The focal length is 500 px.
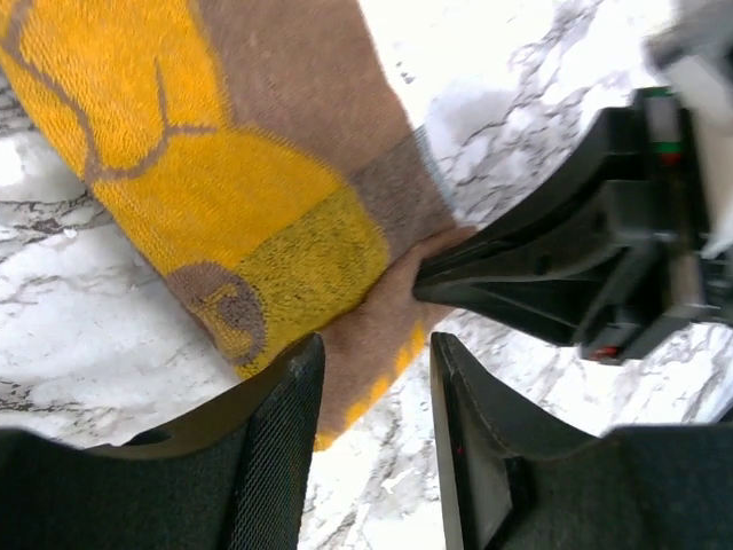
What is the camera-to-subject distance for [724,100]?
106 mm

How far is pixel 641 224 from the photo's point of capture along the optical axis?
141mm

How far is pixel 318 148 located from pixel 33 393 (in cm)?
13.4

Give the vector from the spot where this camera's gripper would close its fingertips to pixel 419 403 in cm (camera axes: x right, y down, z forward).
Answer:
(2.6, 5.0, 12.1)

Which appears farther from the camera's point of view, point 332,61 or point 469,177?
point 469,177

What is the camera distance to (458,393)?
9.5 centimetres

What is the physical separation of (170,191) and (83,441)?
9.5cm

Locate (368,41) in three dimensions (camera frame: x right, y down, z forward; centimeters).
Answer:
(0.1, -9.7, 20.9)

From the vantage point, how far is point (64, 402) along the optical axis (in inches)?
7.08

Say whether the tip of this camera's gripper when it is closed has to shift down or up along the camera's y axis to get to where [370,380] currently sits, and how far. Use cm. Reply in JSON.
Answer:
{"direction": "down", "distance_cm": 2.5}

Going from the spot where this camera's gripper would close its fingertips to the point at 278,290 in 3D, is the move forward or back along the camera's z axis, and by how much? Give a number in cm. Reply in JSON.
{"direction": "forward", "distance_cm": 4.7}

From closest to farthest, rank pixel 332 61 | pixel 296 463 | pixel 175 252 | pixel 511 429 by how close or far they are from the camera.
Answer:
pixel 511 429
pixel 296 463
pixel 175 252
pixel 332 61

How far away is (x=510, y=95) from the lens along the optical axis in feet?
0.939

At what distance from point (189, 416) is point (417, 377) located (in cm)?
19.1

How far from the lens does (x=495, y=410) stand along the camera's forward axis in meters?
0.085

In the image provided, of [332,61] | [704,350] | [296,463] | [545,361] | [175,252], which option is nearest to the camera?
[296,463]

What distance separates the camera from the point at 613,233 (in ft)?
0.466

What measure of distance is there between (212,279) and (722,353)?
54.0 centimetres

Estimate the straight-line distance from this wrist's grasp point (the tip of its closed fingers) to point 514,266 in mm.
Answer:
73

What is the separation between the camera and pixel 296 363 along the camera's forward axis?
0.375ft

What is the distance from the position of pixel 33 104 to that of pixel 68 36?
0.023 meters

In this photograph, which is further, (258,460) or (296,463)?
(296,463)

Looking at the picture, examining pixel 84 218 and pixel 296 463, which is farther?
pixel 84 218

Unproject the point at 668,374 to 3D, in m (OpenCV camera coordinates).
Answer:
(0.276, 0.090, 0.431)

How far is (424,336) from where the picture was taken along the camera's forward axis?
0.242 m

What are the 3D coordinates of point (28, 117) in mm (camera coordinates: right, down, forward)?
(-109, -51, 167)

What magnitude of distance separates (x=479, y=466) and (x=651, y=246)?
11.1 cm
